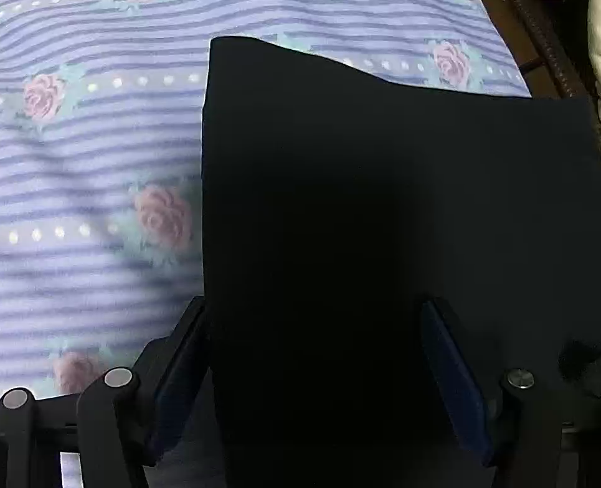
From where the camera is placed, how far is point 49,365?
92 mm

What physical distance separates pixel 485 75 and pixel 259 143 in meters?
0.114

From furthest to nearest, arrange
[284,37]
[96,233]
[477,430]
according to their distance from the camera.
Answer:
1. [284,37]
2. [96,233]
3. [477,430]

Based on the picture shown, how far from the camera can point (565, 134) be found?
151 millimetres

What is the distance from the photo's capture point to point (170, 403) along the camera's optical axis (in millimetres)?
79

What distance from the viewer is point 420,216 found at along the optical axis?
0.123 m

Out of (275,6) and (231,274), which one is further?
(275,6)

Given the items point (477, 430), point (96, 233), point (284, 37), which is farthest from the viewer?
point (284, 37)

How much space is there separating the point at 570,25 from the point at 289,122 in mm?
443

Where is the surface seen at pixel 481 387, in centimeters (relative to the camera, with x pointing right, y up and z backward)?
(3.9, -3.2, -7.4)

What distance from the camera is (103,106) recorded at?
0.109 meters

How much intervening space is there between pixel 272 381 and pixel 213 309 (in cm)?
2.6

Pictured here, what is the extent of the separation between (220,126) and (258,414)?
83 mm

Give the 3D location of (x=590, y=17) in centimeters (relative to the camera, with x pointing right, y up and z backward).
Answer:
(29.9, 22.9, -26.1)

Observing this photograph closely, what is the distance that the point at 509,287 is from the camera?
129 millimetres

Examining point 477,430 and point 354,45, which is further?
point 354,45

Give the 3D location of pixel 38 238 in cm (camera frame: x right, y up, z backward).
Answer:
(-7.8, 0.0, -9.6)

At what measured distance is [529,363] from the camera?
0.417 feet

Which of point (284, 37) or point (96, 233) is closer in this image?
point (96, 233)

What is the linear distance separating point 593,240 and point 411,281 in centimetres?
10.9

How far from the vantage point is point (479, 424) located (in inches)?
2.70

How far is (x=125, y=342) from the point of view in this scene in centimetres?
10.2

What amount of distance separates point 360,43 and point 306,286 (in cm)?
9.9
